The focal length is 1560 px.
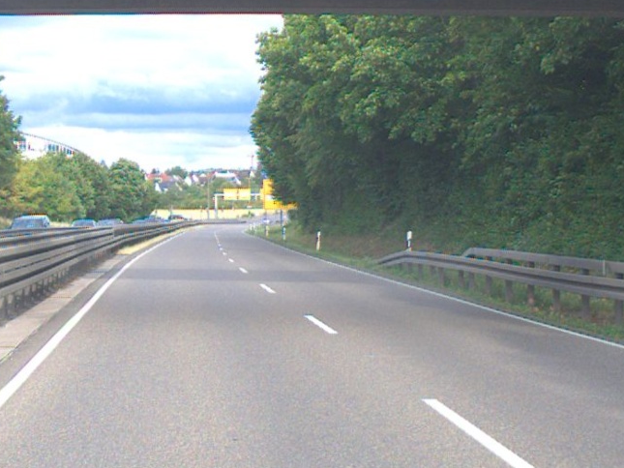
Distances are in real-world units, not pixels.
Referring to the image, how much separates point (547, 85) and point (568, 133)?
308cm

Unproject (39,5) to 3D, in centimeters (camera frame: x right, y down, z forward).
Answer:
(-462, -369, 2619)

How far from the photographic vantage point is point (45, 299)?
28532 millimetres

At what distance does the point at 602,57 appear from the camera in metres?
41.4

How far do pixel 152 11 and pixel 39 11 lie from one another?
1935mm

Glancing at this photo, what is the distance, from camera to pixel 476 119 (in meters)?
50.4

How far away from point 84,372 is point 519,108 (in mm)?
35200

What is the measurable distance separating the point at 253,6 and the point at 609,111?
18.5 m

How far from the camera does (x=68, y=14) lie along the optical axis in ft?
88.6

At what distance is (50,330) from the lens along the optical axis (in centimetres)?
2082

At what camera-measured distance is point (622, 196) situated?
39116mm

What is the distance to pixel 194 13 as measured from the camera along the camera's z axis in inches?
1063

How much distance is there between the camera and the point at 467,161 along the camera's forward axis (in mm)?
54507

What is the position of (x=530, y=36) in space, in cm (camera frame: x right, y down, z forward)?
(533, -462, 3845)

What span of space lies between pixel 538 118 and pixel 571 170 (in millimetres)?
4295

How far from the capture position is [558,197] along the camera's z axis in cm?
4402

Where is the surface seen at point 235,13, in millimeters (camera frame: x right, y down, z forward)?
(-1320, -3645, 26999)
